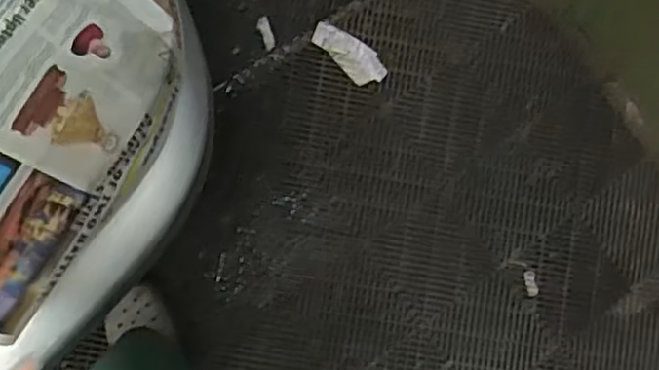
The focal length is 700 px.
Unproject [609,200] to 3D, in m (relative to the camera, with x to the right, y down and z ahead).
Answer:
(0.583, 0.031, 1.449)

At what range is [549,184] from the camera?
4.748 ft

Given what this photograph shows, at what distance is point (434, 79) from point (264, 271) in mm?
523

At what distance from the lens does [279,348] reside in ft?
4.503

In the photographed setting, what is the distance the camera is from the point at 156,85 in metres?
0.640

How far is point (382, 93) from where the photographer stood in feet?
4.689

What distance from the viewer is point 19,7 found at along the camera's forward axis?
494 millimetres

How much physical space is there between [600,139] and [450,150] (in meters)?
0.324

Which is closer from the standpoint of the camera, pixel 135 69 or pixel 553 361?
pixel 135 69

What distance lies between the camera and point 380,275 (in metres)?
1.400

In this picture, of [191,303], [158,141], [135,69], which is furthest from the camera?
[191,303]

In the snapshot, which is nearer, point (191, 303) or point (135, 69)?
point (135, 69)

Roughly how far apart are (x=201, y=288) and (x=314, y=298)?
0.225 meters

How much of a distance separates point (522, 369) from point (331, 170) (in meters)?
0.556

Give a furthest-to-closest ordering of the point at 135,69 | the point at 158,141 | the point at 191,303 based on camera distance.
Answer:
the point at 191,303
the point at 158,141
the point at 135,69

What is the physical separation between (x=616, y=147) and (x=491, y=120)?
27.6 cm

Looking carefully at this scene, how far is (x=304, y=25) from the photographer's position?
1.436 metres

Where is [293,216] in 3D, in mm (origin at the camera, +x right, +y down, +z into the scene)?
(-72, 64, 1404)

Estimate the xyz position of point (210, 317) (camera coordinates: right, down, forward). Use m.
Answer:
(-0.234, 0.261, 1.363)

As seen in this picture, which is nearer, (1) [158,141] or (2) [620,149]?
(1) [158,141]

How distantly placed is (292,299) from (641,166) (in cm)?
78.4

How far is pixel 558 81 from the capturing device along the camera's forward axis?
1.449 metres

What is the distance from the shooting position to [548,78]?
4.760 ft
